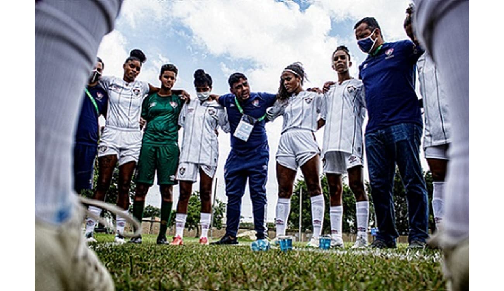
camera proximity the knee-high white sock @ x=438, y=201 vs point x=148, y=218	The knee-high white sock @ x=438, y=201.
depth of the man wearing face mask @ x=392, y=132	4.3 metres.
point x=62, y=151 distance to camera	2.3 metres.
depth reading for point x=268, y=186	5.6 metres.
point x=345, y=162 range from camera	4.9 metres.
